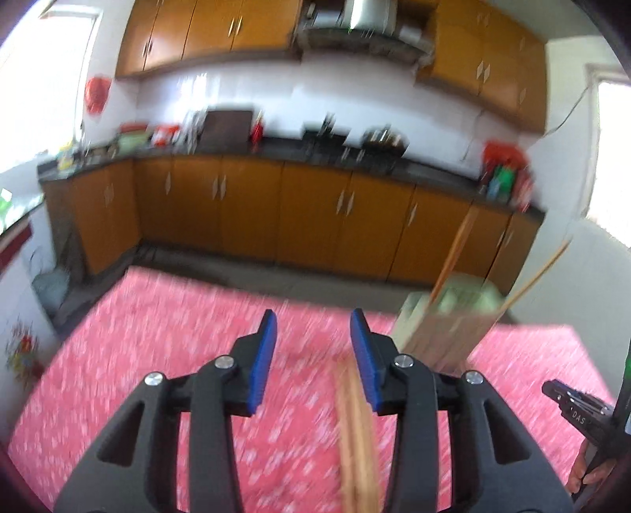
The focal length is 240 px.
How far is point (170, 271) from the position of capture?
1.476 meters

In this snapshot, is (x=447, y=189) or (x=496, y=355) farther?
(x=447, y=189)

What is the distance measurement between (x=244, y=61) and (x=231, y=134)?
0.646 m

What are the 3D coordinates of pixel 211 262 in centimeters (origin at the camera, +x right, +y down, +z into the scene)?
(-73.6, 3.6, 163.7)

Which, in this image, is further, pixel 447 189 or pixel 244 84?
pixel 244 84

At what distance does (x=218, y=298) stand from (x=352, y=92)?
1.800m

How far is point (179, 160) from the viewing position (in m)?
1.306

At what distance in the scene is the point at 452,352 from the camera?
0.924ft

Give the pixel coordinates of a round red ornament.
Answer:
(97, 93)

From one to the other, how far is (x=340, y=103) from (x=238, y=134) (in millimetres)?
837

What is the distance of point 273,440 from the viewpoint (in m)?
0.218

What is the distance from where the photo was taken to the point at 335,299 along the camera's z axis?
148.9 centimetres

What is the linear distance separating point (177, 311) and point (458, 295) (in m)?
0.444

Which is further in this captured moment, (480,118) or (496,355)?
(480,118)

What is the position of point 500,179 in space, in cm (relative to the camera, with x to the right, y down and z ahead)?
(154.2, -64.2, 148.5)

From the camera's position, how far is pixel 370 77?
4.757 feet

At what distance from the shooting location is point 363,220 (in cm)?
142.4

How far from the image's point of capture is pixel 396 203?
1.352m
